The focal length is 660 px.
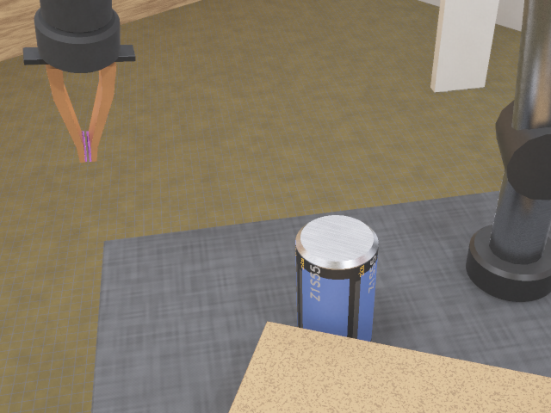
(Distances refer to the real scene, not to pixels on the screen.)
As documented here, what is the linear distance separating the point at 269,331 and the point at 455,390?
0.487 feet

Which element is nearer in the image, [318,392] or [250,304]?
[318,392]

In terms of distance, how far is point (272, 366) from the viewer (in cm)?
49.9

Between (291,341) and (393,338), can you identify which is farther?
(393,338)

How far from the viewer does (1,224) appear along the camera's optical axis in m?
1.91

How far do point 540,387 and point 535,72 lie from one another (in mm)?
238

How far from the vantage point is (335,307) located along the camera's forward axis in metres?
0.52

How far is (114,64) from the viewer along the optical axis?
55.5cm

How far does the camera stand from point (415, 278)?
65.7 cm

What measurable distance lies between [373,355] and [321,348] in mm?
40

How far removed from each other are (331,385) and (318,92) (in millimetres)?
2111

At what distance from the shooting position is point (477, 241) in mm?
646

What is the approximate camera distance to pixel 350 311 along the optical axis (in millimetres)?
526

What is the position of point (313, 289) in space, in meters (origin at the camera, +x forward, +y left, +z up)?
(0.519, -0.030, -0.066)

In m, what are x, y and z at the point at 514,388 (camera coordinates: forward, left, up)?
(0.475, -0.173, -0.132)

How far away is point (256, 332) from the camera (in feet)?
1.99

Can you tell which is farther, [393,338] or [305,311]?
[393,338]
